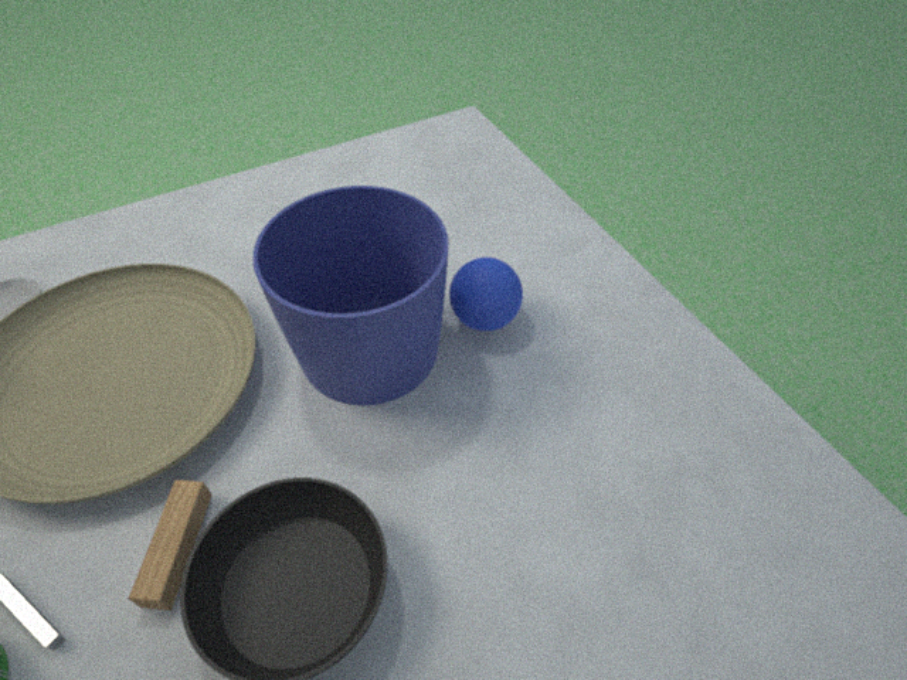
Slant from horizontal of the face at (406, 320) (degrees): 86 deg
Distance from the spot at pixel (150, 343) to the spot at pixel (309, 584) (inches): 11.0 inches
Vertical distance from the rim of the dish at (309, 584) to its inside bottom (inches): 1.3 inches
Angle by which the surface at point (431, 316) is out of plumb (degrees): 5 deg
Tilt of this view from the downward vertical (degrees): 39 deg
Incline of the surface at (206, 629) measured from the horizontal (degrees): 68 deg
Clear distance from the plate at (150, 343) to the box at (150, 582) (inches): 0.5 inches
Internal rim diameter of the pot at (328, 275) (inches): 5.5 inches
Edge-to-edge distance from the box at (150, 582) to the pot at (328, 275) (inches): 4.5 inches
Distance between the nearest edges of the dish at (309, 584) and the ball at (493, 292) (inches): 7.3 inches
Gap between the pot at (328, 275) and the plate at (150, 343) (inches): 1.2 inches
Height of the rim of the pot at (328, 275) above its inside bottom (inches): 4.8 inches
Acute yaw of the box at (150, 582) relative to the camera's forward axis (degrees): 4 deg
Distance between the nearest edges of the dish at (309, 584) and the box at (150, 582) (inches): 0.7 inches
